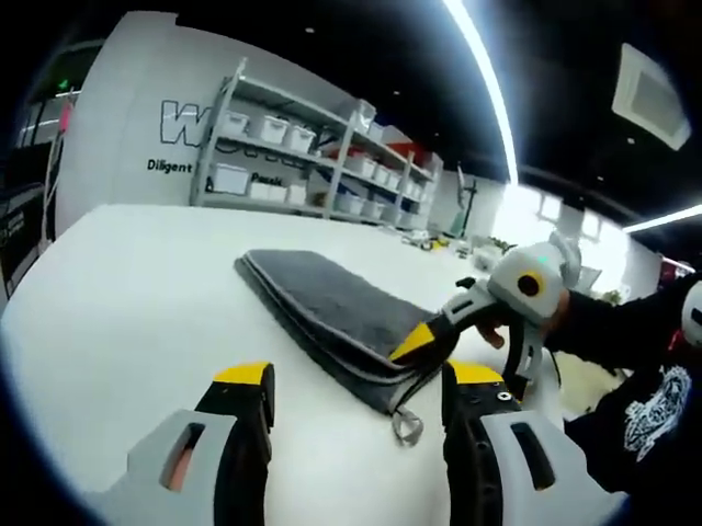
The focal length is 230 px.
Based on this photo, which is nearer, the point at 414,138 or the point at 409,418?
the point at 409,418

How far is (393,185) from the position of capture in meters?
3.674

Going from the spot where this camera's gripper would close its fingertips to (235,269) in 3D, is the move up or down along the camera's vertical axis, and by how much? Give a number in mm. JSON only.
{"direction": "up", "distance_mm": 40}

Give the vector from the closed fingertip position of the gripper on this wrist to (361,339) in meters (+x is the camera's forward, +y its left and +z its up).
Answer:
(0.091, -0.008, -0.023)

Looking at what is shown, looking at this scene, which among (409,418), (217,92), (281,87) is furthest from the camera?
(281,87)

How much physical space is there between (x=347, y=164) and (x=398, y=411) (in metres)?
3.293

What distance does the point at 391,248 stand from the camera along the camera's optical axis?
3.207 feet

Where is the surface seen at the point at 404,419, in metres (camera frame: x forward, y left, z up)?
(0.158, -0.040, -0.130)

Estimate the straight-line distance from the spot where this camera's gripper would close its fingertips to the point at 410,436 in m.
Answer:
0.094

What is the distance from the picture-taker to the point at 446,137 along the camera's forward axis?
4.022 m

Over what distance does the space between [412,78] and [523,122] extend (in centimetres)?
188.3

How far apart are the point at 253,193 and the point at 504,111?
313.6 centimetres

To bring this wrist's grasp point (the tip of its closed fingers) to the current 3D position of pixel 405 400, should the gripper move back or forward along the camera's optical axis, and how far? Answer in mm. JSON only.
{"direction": "forward", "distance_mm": 53}

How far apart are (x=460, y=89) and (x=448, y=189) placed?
11.303 feet

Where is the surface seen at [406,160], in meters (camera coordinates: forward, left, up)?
(3.636, -0.869, 1.736)

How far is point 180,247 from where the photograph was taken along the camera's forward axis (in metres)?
0.359

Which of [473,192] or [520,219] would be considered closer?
[473,192]

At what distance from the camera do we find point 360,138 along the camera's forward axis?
287.1 centimetres

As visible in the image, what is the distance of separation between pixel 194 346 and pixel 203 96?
9.019 feet

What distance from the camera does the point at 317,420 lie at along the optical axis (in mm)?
140

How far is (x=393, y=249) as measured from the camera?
38.05 inches

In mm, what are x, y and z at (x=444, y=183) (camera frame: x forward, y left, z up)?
(5551, -2345, 2071)

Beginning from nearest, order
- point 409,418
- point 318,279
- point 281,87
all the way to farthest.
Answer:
point 409,418 → point 318,279 → point 281,87

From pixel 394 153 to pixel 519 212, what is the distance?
12.360 ft

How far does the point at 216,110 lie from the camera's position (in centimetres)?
174.1

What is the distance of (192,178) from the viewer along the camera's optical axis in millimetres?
1923

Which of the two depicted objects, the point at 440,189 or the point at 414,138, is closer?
the point at 414,138
